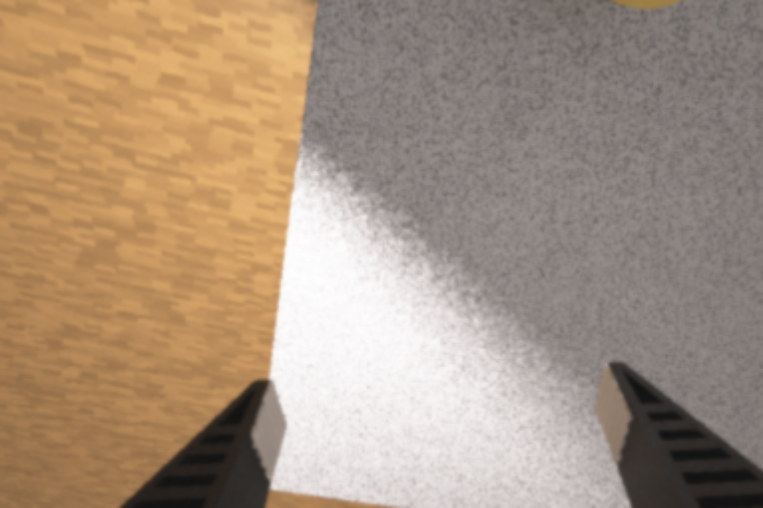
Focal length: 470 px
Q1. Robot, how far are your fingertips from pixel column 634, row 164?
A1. approx. 34.2 cm

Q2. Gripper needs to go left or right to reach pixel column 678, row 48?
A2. right

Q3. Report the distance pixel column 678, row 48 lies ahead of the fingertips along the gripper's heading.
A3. approx. 29.2 cm

